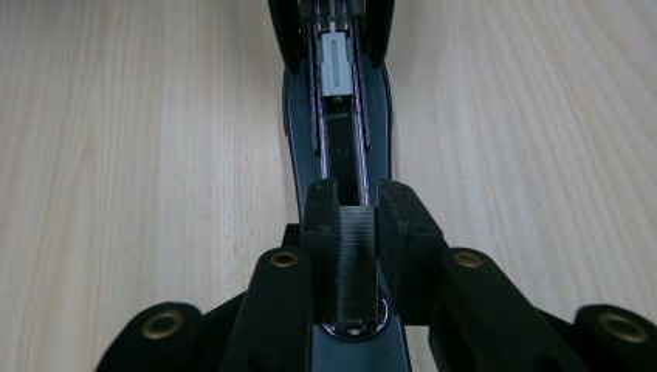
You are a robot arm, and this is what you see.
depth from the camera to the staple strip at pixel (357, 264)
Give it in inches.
3.9 in
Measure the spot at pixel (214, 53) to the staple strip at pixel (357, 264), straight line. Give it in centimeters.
15.1 cm
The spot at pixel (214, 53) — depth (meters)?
0.189 m
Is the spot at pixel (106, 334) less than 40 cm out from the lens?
yes
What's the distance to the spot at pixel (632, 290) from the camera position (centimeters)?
14.7 cm
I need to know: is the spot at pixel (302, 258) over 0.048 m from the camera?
yes
